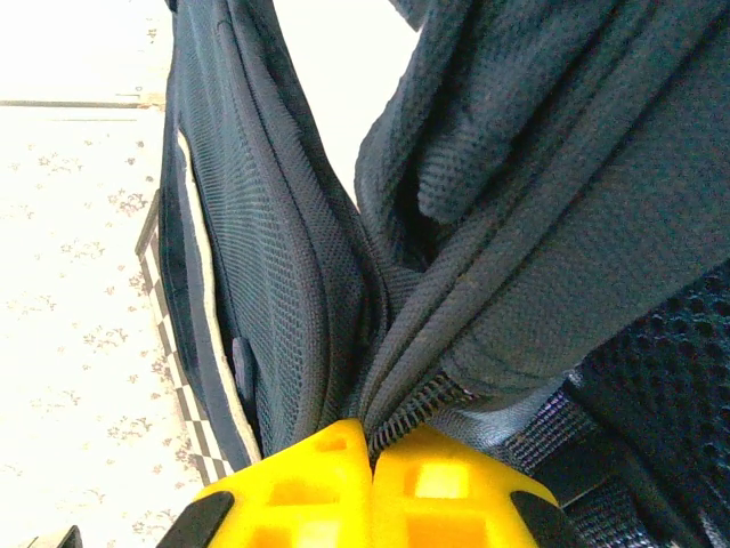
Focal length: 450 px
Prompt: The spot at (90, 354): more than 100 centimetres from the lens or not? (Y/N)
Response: N

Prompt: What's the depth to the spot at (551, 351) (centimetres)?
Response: around 6.7 centimetres

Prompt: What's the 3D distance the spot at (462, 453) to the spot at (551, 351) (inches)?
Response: around 0.9 inches

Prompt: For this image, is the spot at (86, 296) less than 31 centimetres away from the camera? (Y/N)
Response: N

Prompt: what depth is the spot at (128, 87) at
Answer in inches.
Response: around 22.6 inches

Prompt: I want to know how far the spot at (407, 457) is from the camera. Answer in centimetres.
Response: around 7.4 centimetres

